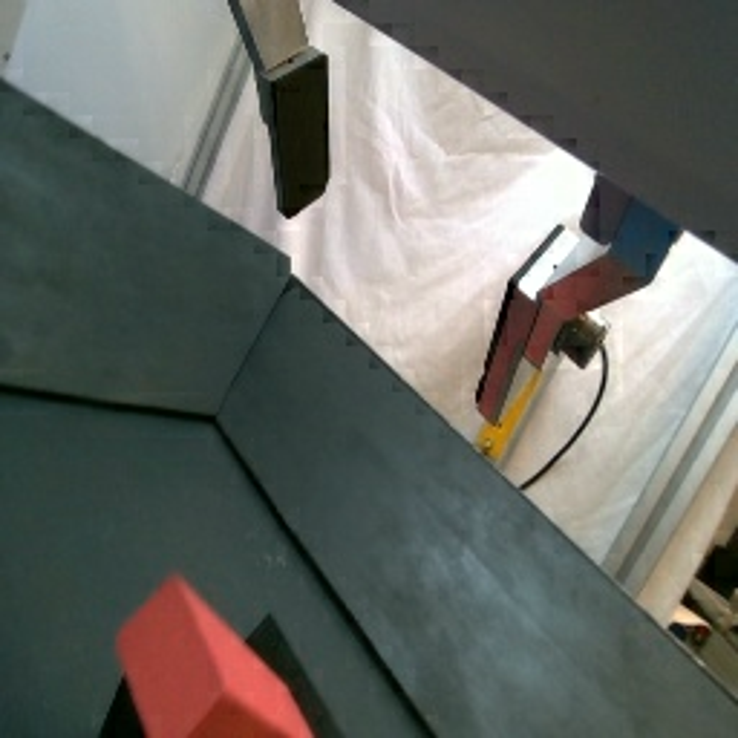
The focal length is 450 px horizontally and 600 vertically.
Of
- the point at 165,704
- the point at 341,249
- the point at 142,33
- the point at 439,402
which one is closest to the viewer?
the point at 165,704

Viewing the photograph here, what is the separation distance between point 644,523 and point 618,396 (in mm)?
115

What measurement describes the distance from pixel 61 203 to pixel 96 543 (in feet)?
0.833

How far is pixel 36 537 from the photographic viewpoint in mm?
292

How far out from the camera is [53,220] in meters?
0.414

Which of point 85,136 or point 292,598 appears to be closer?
point 292,598

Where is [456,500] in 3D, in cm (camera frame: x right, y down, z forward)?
(10.2, 10.1, 47.6)

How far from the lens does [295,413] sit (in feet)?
1.786

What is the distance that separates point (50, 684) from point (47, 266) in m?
0.287

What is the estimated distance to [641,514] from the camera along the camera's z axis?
1.557 feet

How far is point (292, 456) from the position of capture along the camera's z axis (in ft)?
1.678

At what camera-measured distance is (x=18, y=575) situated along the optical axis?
26.7cm

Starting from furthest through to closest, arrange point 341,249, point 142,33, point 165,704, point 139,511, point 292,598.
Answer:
1. point 142,33
2. point 341,249
3. point 292,598
4. point 139,511
5. point 165,704

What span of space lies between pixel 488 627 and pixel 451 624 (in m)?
0.034

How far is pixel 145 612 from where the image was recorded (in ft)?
0.530

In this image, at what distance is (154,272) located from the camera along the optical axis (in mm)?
497

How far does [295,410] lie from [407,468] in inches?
5.75

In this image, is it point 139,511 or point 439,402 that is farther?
point 439,402

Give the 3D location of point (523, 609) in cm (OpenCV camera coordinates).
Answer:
(15.0, 16.4, 41.3)

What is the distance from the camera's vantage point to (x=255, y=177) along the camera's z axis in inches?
35.51

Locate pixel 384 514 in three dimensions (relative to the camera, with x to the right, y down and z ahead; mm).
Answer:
(25, 111, 468)

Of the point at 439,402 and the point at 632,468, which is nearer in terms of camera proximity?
the point at 632,468

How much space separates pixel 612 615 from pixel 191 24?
39.96 inches
